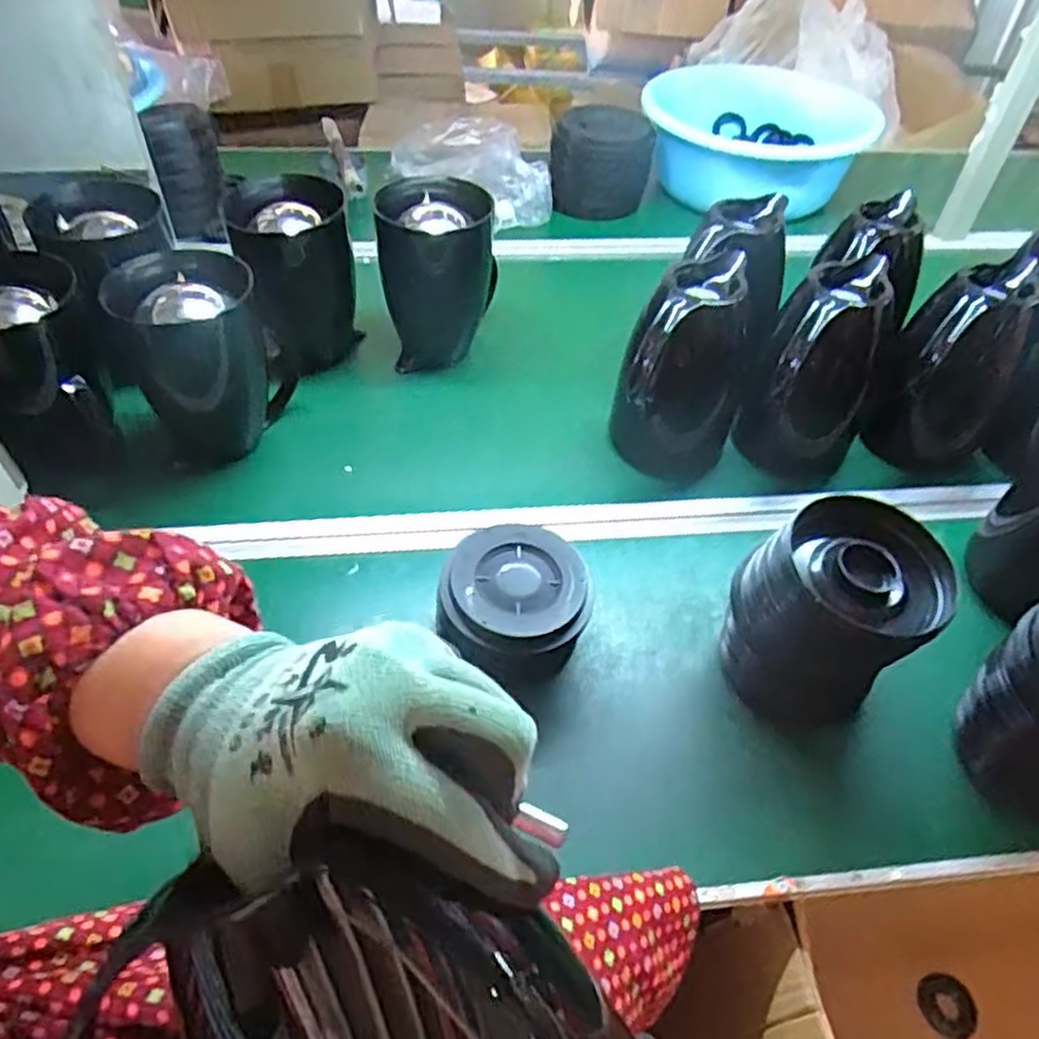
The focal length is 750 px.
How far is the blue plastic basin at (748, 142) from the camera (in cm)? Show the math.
Edge pixels: (641, 104), (885, 127)
Real size: about 40.8 cm
Size in the image = sqrt((885 - 641)^2 + (127 - 104)^2) = 245 px
Distance from the camera = focal length * real size / size in the image = 750 * 40.8 / 245 = 124.9 cm
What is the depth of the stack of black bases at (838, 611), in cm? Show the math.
Edge pixels: (739, 699), (923, 525)
Real size: about 20.0 cm
Size in the image = sqrt((923 - 739)^2 + (699 - 525)^2) = 253 px
Distance from the camera = focal length * real size / size in the image = 750 * 20.0 / 253 = 59.3 cm
